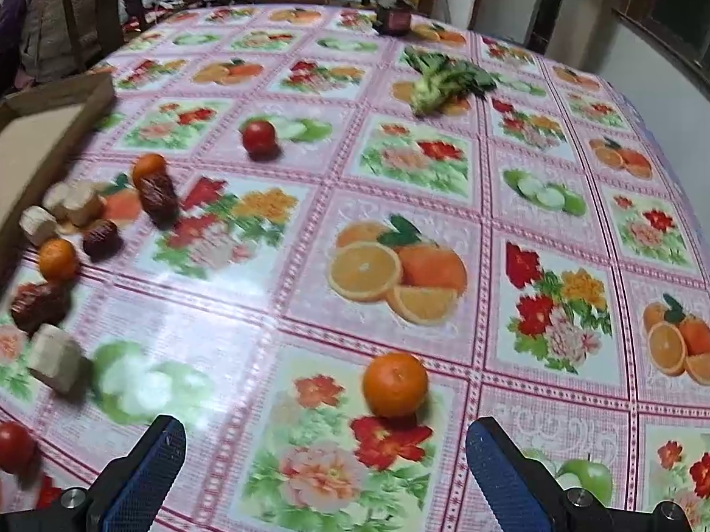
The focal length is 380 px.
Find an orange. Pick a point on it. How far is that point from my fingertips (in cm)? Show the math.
Where the fingertips would meet: at (327, 418), depth ≈ 12.9 cm
Orange: at (396, 379), depth ≈ 17.9 cm
Ahead = object depth − fingertip depth = 17.9 − 12.9 = 5.0 cm
Right of the fingertips ≈ 3.4 cm
Down from the fingertips ≈ -0.5 cm
Straight-line distance = √(ahead² + right² + down²) = √(5.0² + 3.4² + (-0.5)²) = 6.1 cm
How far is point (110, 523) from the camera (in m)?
0.060
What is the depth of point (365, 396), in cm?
18.7
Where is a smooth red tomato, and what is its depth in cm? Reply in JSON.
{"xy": [14, 447], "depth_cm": 15.3}
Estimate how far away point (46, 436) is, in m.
0.177
